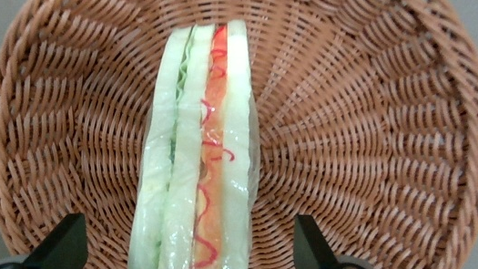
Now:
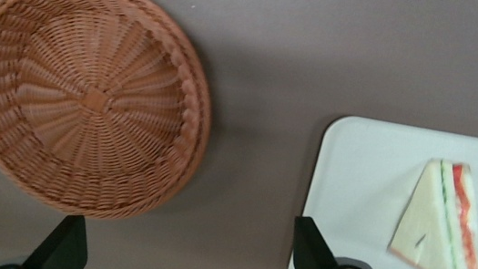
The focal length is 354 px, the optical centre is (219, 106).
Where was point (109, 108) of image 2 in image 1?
hidden
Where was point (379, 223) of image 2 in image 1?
out of view
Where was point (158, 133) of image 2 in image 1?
hidden
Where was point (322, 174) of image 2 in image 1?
out of view
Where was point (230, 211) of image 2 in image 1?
out of view
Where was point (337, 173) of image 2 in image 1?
out of view
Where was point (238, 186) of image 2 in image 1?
out of view
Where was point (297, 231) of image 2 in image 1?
on the gripper
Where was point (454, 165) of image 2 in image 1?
out of view
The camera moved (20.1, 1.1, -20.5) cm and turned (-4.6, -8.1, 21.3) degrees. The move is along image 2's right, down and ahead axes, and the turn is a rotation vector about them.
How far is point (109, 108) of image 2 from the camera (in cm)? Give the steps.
In image 1: hidden, so can't triangulate
Depth by eye ≈ 44.7 cm
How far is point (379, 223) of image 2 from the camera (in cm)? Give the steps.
In image 1: out of view, so can't triangulate
Depth by eye ≈ 47.5 cm
